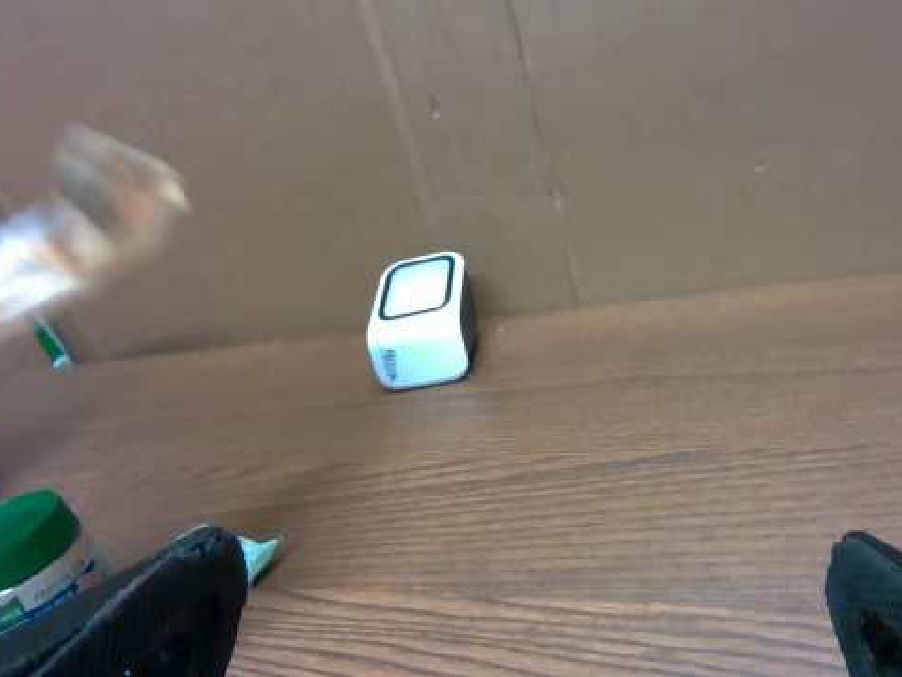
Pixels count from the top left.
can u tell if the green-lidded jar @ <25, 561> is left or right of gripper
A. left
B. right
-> A
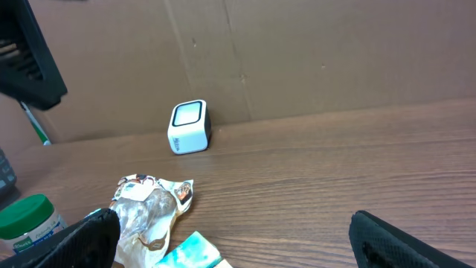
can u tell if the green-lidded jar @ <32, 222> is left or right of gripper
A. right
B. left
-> B
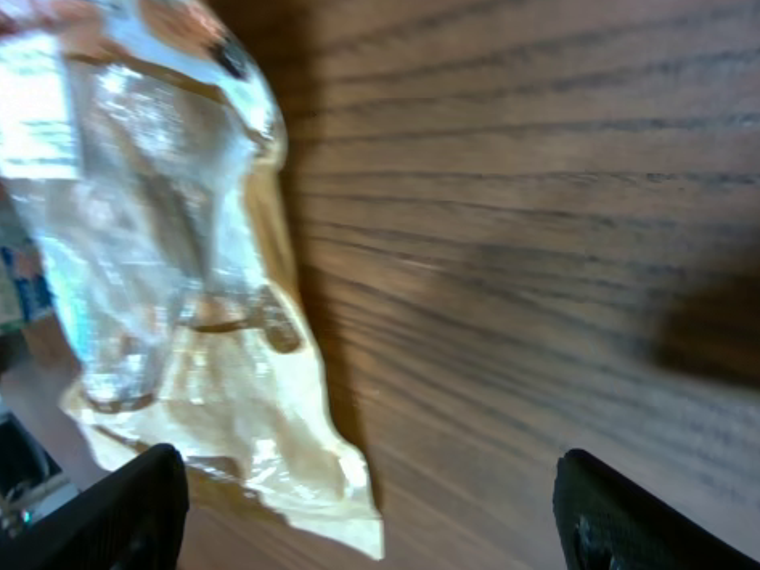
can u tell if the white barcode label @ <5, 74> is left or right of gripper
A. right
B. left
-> B
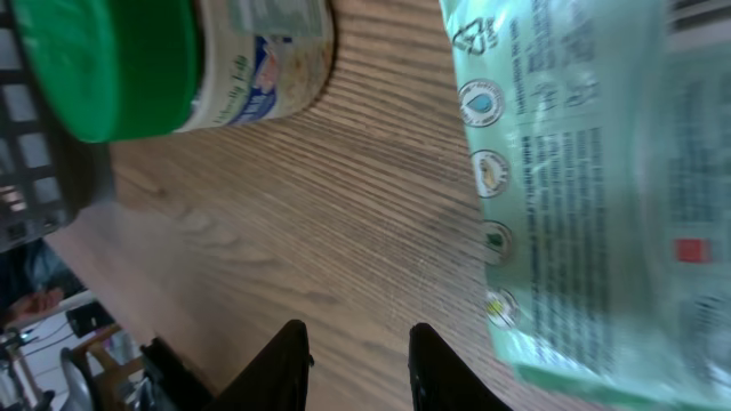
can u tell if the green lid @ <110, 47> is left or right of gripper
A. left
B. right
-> A
